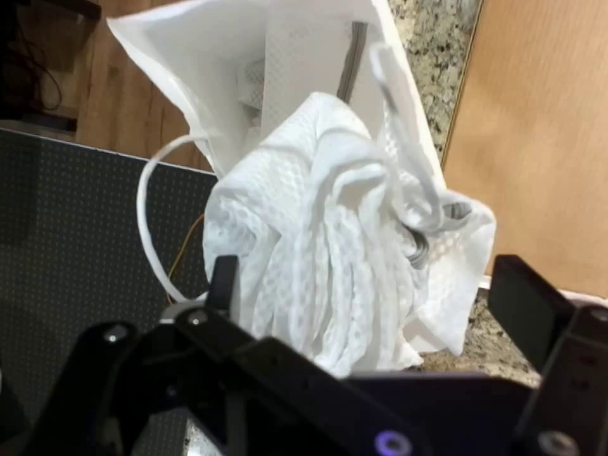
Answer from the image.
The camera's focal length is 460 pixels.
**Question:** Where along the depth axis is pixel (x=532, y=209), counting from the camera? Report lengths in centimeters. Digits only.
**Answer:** 58.0

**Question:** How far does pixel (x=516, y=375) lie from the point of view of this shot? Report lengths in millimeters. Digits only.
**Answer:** 520

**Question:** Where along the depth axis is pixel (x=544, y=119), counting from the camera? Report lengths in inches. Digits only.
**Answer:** 21.8

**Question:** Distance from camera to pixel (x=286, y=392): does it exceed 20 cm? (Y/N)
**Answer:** N

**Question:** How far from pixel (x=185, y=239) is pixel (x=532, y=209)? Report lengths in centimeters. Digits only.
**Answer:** 114.2

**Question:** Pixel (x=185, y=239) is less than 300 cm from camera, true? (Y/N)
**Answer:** Y

